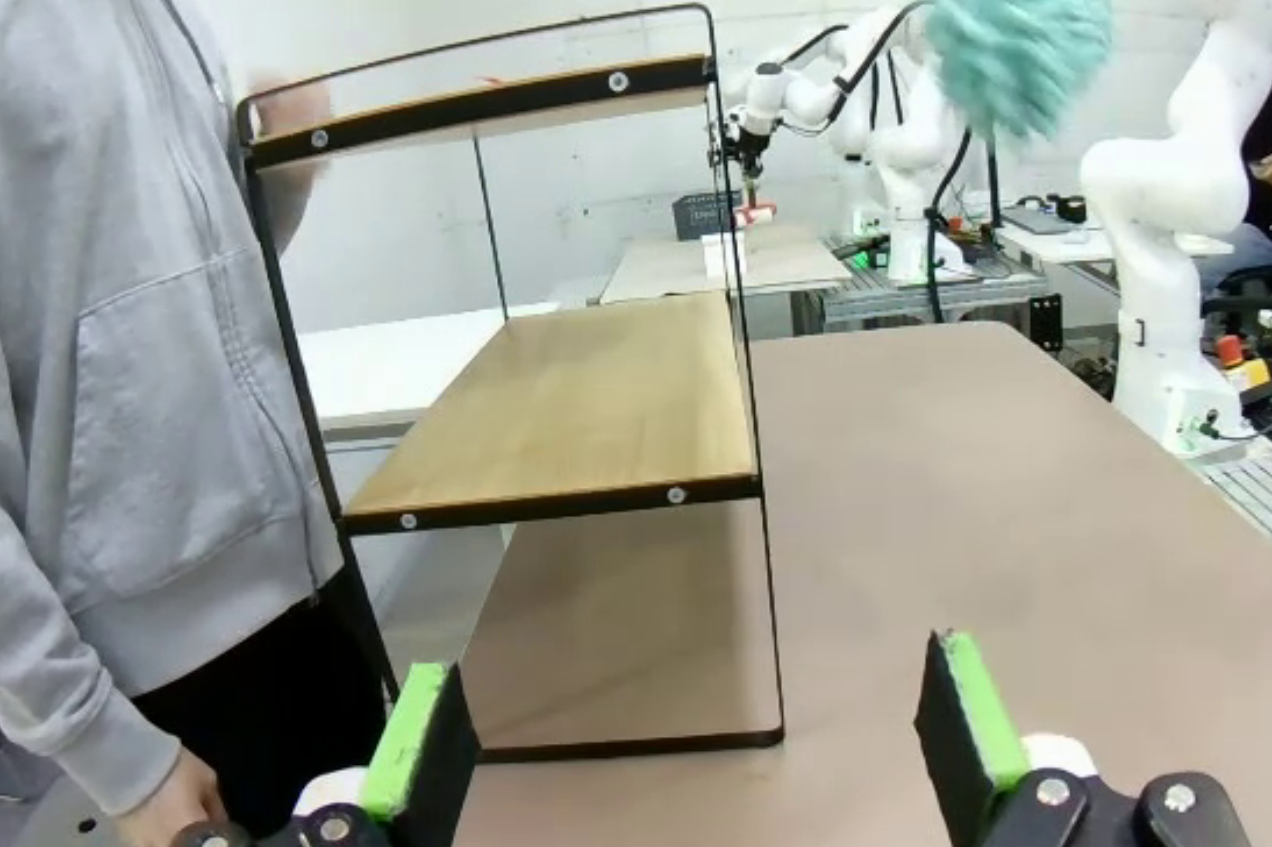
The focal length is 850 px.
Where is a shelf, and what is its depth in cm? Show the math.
Position in the image: (584, 406)
Opposite edges: (411, 427), (744, 387)
Apparent span = sqrt((744 - 411)^2 + (427 - 387)^2) = 335 px
Actual span ≈ 19.5 cm
Distance = focal length * actual span / apparent span = 850 * 19.5 / 335 = 49.5 cm
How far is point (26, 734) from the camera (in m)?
0.355
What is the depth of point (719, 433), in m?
0.413
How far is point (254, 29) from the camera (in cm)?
201.4
